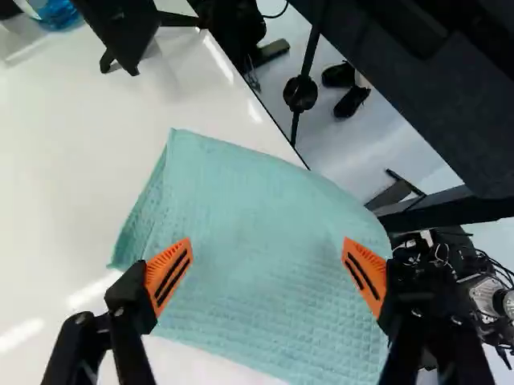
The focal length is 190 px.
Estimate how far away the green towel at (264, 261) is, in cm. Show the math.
True size ≈ 19.3 cm
Edges: (229, 357), (300, 167)
Size in the image = √((300 − 229)² + (357 − 167)²) = 203 px
Distance = focal length × true size ÷ size in the image = 190 × 19.3 ÷ 203 = 18.1 cm
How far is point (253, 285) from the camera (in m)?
0.183
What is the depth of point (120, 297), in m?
0.102
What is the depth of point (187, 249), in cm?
17.5
